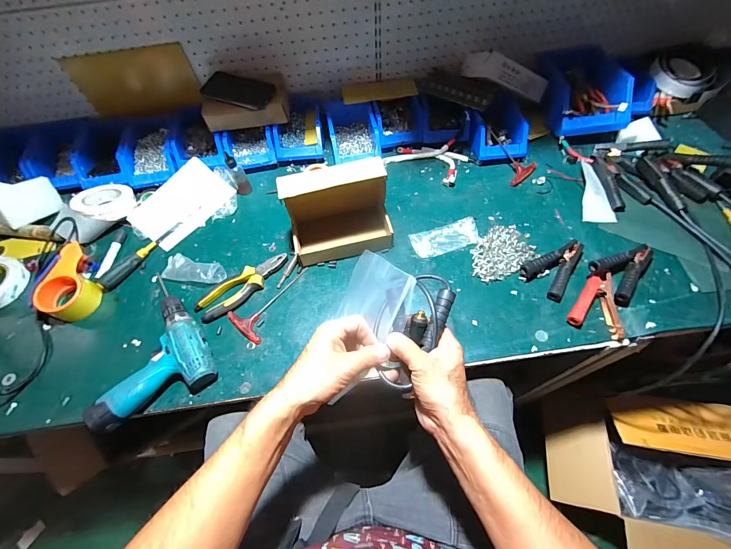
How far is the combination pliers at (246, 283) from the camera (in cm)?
65.7
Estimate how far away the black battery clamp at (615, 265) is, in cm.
60.9
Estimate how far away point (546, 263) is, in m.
0.616
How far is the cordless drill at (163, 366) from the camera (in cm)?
58.0
